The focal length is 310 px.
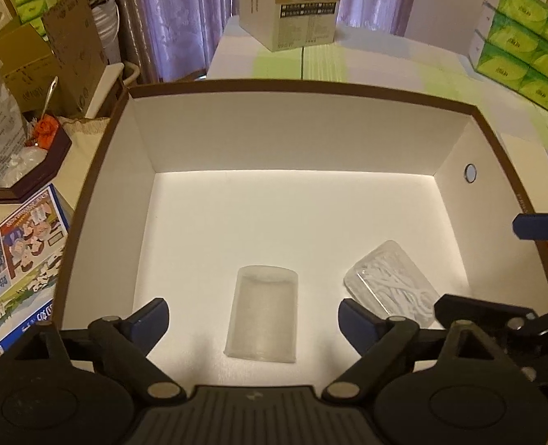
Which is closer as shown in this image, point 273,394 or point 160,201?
point 273,394

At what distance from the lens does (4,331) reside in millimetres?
256

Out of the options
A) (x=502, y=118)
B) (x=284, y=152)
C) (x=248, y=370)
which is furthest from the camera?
(x=502, y=118)

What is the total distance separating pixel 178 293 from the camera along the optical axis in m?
0.248

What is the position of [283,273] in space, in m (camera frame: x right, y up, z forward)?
(0.008, -0.044, 0.261)

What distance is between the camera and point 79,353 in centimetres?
7.8

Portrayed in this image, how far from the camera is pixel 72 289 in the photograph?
0.479 ft

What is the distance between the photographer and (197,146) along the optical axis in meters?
0.287

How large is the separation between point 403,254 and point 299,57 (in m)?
0.349

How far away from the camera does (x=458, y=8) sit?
28.89 inches

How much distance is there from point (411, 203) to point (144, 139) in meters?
0.284

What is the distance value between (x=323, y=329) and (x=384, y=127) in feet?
0.640

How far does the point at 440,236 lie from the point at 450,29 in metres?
1.017

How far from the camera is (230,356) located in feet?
0.726

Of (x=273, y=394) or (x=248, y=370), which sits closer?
(x=273, y=394)

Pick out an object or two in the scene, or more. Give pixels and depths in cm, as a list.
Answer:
- box (100, 196): 18.9 cm

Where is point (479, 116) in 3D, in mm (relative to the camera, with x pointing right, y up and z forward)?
(207, 106, 242)

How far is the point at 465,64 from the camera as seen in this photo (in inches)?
20.72
